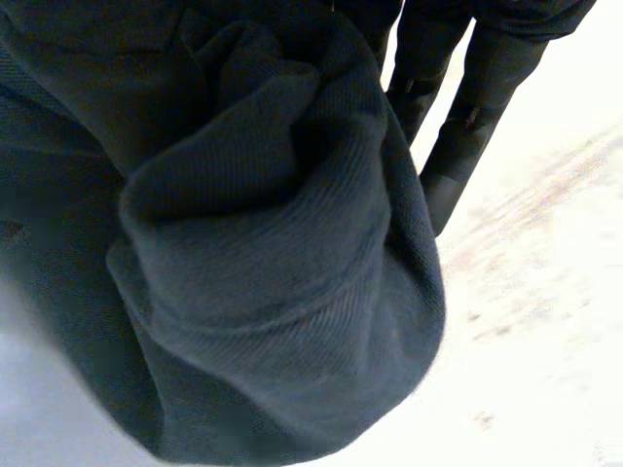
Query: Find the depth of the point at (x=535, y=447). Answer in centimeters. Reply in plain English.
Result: That's 47.8 centimeters.
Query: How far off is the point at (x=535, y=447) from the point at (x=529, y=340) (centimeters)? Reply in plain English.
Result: Roughly 13.1 centimeters in a straight line.
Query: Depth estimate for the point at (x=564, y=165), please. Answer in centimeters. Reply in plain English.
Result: The point at (x=564, y=165) sits about 56.5 centimeters away.
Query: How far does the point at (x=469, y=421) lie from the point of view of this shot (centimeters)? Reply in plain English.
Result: 51.6 centimeters or so.
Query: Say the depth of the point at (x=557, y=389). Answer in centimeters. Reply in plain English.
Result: About 48.7 centimeters from the camera.
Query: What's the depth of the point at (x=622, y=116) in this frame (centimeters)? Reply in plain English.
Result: About 55.2 centimeters from the camera.
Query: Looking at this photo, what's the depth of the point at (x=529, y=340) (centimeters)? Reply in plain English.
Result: Approximately 51.6 centimeters.
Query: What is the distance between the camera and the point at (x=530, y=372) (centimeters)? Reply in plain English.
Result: That's 50.4 centimeters.
